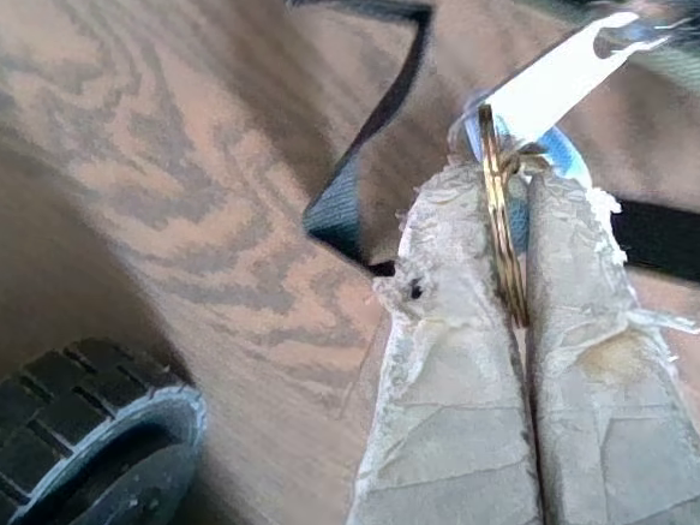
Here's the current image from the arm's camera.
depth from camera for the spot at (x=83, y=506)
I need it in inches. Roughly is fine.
14 in
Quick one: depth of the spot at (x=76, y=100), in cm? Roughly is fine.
42 cm
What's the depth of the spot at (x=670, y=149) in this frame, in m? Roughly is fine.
0.26 m
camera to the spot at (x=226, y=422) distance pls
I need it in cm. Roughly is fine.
45 cm
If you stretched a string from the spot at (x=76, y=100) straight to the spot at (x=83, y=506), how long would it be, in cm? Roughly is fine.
20 cm
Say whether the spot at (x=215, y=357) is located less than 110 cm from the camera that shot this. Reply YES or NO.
YES
